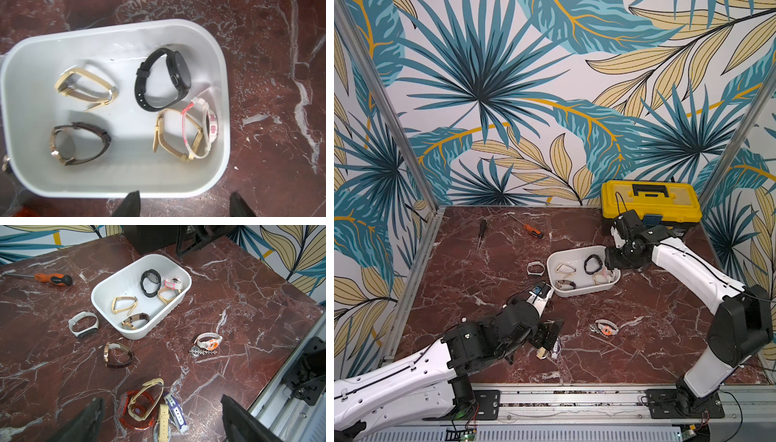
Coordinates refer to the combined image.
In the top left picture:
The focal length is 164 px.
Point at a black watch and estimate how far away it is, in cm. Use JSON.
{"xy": [162, 80], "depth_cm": 22.2}
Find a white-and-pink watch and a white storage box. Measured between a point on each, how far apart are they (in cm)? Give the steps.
White-and-pink watch: pixel (210, 125), depth ~ 18.2 cm
White storage box: pixel (114, 190), depth ~ 17.4 cm
Difference in the image plane ~ 12.2 cm
Depth difference = 18.2 - 17.4 = 0.8 cm
Total distance = sqrt(difference in the image plane**2 + depth difference**2) = sqrt(12.2**2 + 0.8**2) = 12.2 cm
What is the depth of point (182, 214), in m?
0.237
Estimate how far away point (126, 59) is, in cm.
22.6
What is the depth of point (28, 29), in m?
0.245
